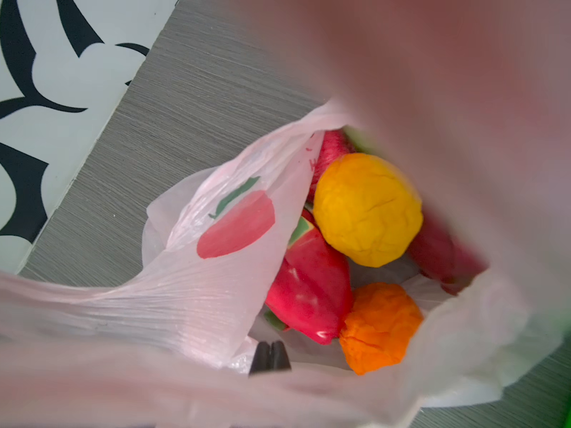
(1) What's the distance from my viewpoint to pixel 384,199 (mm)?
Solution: approx. 142 millimeters
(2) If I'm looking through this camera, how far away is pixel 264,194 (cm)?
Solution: approx. 14.5 centimeters
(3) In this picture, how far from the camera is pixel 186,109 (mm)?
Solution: approx. 323 millimeters
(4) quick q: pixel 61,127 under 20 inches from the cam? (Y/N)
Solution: Y
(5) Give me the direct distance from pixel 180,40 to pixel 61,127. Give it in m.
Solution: approx. 0.208 meters
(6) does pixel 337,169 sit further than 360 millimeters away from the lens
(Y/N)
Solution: N
